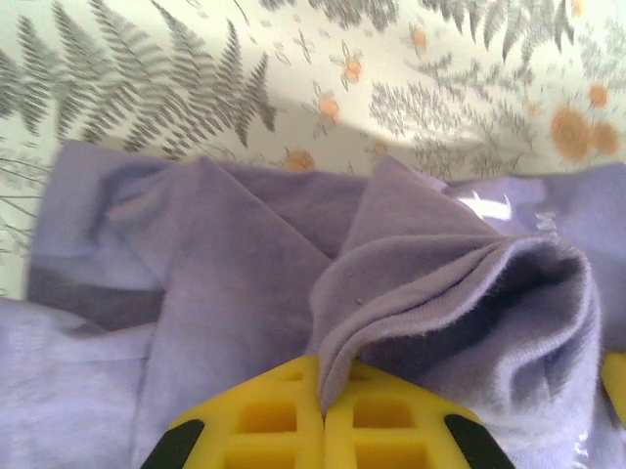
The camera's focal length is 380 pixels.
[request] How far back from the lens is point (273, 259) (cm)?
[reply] Approximately 18.8 centimetres.
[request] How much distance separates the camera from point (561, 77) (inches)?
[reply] Approximately 12.5 inches.
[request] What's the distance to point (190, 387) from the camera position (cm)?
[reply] Approximately 16.2 centimetres.
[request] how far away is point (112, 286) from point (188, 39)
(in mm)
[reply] Approximately 144 millimetres.
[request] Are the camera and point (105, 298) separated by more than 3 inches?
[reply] Yes.
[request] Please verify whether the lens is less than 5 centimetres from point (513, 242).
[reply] No.
